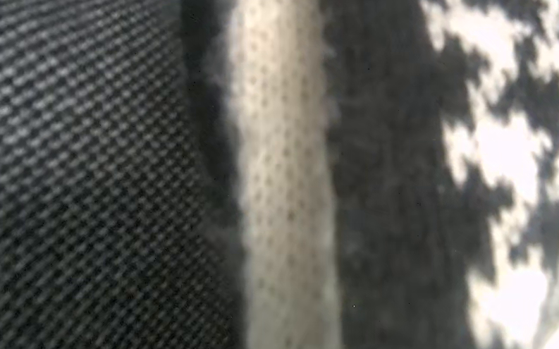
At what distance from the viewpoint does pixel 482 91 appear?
0.07 m

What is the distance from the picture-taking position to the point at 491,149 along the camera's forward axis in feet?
0.21

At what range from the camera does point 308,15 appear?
0.199 feet

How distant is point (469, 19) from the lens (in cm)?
6.7
